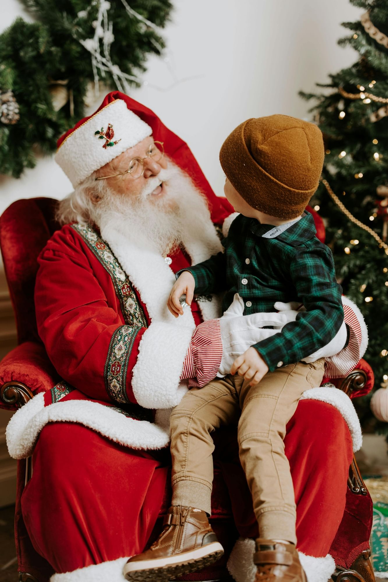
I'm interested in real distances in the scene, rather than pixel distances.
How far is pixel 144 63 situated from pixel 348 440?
2.24m

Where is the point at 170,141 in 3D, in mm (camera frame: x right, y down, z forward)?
(-105, -674, 2137)

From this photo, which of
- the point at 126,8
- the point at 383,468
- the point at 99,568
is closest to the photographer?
the point at 99,568

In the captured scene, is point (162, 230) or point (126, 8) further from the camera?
point (126, 8)

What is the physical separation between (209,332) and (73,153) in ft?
3.21

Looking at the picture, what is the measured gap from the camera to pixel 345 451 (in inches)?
53.6

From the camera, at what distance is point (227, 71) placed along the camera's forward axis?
9.60ft

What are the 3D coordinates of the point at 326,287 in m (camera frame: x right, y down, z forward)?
(0.37, -0.01, 1.31)

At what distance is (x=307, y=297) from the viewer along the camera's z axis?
132 centimetres

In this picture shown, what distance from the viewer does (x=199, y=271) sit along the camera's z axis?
1729 millimetres

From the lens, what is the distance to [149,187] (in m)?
1.93

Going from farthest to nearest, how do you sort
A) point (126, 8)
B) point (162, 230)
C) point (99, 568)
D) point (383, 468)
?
point (383, 468) → point (126, 8) → point (162, 230) → point (99, 568)

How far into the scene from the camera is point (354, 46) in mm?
2184

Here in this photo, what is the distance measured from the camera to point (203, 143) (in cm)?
294

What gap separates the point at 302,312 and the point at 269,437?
0.35 m

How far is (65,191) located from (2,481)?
1.61 m

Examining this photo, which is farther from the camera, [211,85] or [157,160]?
[211,85]

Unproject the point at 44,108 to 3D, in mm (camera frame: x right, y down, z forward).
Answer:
(-682, -834, 2160)

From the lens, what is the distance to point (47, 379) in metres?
1.62

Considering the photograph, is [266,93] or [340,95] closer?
[340,95]

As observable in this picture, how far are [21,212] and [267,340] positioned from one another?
4.41ft

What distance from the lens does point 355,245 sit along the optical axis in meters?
2.36

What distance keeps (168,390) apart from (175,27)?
223 cm
